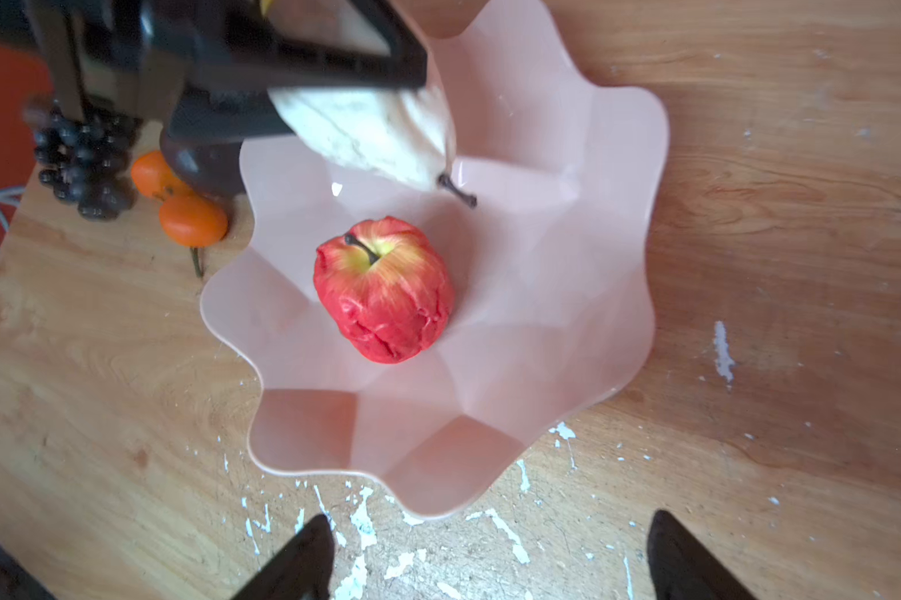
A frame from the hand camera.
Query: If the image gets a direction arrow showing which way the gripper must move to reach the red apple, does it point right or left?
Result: left
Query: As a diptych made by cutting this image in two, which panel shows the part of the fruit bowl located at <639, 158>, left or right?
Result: right
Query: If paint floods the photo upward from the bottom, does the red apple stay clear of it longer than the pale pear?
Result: no
